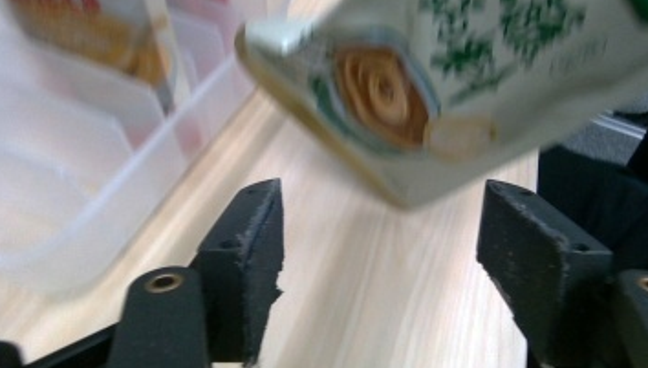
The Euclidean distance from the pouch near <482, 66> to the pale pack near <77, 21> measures 16.5 cm.
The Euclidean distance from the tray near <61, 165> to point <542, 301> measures 23.9 cm.
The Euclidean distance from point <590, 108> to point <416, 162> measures 6.8 cm.
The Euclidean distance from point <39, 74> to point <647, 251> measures 40.5 cm.
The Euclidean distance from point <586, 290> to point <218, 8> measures 22.1 cm.
